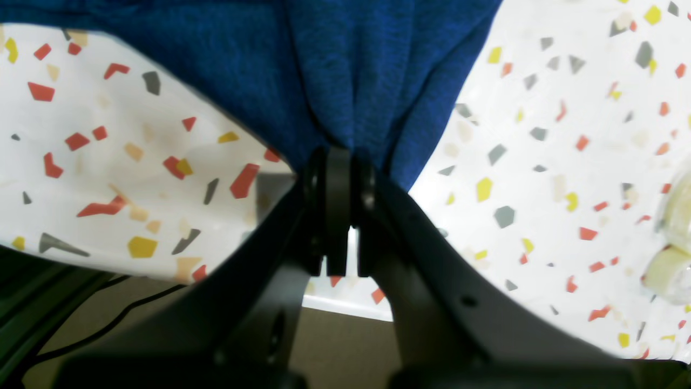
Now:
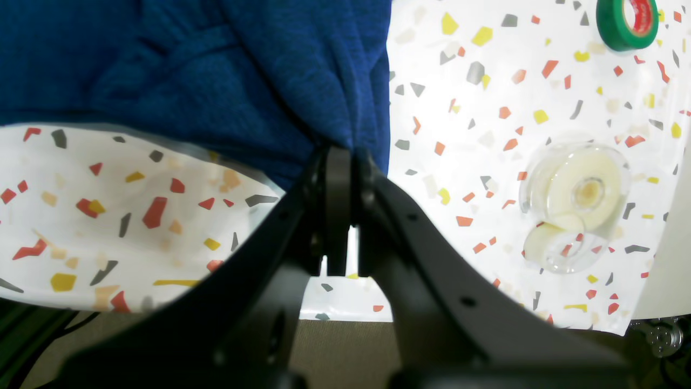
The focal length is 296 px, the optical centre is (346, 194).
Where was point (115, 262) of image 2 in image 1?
[198, 232]
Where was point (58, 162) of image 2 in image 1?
[148, 111]
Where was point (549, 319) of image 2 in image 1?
[646, 350]
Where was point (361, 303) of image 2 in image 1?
hidden
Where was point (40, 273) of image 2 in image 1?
[114, 234]
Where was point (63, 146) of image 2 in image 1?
[156, 92]
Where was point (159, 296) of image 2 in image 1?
hidden
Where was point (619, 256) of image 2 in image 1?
out of view
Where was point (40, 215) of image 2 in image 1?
[122, 170]
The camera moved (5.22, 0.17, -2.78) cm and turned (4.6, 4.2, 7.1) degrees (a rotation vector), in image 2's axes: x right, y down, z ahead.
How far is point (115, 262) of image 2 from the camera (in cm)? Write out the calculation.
Match in image 1: (198, 232)
Lens distortion: small
Corrected for the turn = (198, 232) rotated by (-4.6, -4.2, -7.1) degrees = (175, 279)
Parallax in x = 175 - 115 = 60 px
Pixels from centre = 175 - 346 = -171 px
Depth = (focal length * move right - pixels from centre * move ahead) / parallax = (296 * 5.22 - (-171) * (-2.78)) / 60 = (1545.12 - 475.38) / 60 = 1069.74 / 60 = 17.8 cm
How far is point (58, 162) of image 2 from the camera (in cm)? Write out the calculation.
Match in image 1: (148, 111)
Lens distortion: small
Corrected for the turn = (148, 111) rotated by (-4.6, -4.2, -7.1) degrees = (111, 159)
Parallax in x = 111 - 58 = 53 px
Pixels from centre = 111 - 346 = -235 px
Depth = (focal length * move right - pixels from centre * move ahead) / parallax = (296 * 5.22 - (-235) * (-2.78)) / 53 = (1545.12 - 653.3) / 53 = 891.82 / 53 = 16.8 cm
